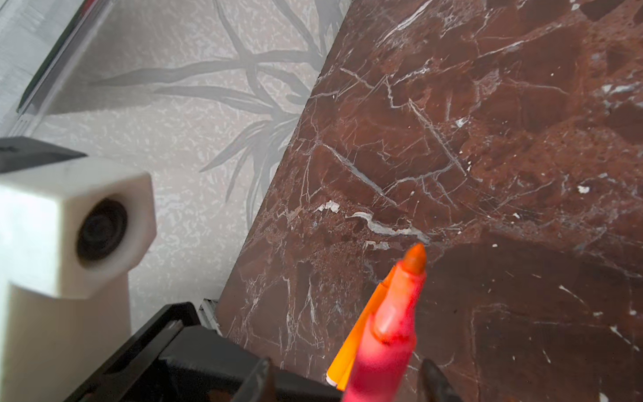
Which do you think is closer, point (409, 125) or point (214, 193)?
point (409, 125)

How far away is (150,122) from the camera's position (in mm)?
534

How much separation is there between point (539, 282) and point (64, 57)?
0.56m

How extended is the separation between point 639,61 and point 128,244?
0.31m

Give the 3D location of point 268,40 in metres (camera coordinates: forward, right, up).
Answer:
(0.615, -0.106, 0.305)

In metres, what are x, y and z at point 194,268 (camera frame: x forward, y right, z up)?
(0.600, -0.245, -0.122)

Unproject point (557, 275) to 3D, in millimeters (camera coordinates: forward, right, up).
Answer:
(178, 150, -44)

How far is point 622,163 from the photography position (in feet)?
0.57

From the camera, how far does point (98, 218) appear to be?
0.09m

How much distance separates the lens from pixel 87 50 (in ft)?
1.58

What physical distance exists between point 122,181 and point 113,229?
0.01m

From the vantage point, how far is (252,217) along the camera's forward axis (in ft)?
2.11

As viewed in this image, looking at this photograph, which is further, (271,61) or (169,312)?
(271,61)

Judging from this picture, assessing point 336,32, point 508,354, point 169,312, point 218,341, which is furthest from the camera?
point 336,32

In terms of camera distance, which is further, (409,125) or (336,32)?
(336,32)

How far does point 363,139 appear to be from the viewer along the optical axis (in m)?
0.40

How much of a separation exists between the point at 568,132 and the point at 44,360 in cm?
29.8

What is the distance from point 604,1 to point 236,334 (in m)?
0.54

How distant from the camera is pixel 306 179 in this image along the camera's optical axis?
0.48m

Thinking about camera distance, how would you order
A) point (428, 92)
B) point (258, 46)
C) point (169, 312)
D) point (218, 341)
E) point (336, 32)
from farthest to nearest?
point (336, 32)
point (258, 46)
point (428, 92)
point (169, 312)
point (218, 341)

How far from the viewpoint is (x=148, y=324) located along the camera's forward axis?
0.454ft

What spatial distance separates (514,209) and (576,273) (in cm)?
5.6

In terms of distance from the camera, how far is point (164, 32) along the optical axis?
1.726ft
